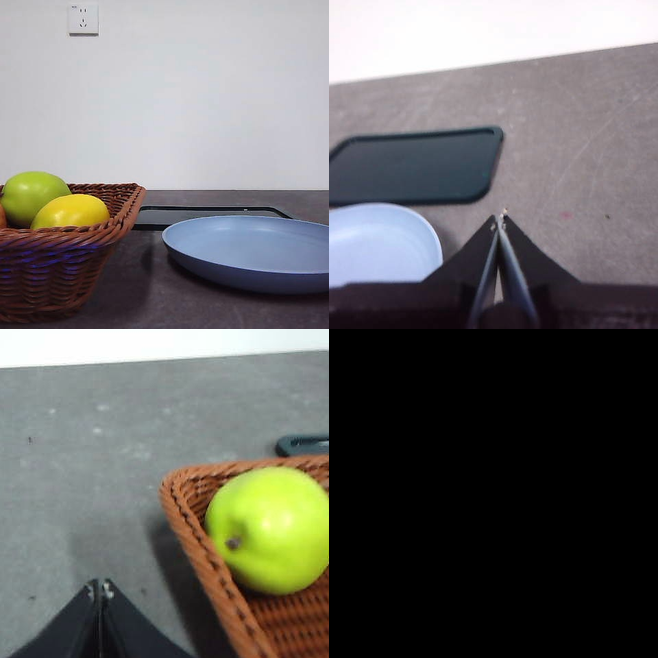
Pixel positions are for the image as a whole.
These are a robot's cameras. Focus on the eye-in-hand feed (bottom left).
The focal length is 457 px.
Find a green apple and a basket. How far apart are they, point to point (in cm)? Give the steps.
Green apple: at (273, 527), depth ≈ 24.2 cm
Basket: at (214, 572), depth ≈ 22.3 cm
Gap in the image plane ≈ 4.2 cm
Depth gap = 24.2 - 22.3 = 1.9 cm
Total distance = sqrt(gap in the image plane^2 + depth gap^2) = sqrt(4.2^2 + 1.9^2) = 4.6 cm
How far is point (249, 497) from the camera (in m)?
0.25
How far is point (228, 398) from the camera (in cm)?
60.9
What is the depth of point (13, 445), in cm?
49.2
